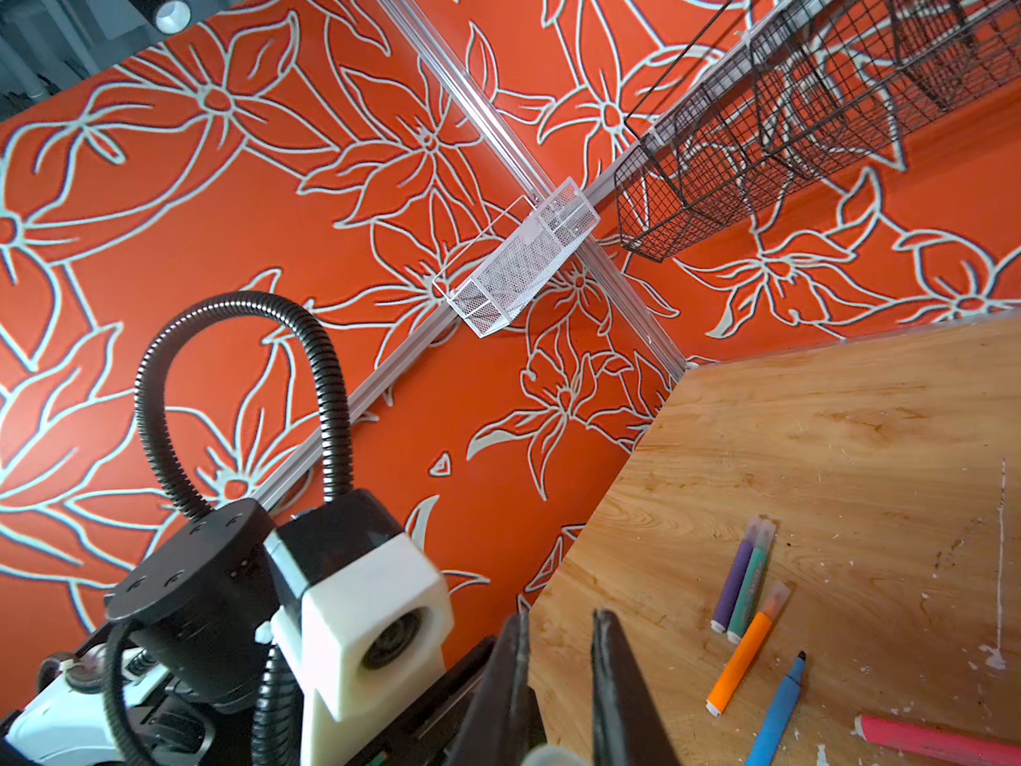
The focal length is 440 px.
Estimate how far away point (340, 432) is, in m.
0.159
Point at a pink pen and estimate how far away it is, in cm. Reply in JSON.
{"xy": [1018, 761], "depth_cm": 26.6}
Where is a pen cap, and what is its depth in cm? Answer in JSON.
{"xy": [781, 591], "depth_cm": 44.7}
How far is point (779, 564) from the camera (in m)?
0.478
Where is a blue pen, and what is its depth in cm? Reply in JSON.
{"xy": [789, 689], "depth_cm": 38.0}
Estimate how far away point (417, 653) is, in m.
0.126
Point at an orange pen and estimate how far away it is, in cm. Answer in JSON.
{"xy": [758, 629], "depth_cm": 43.1}
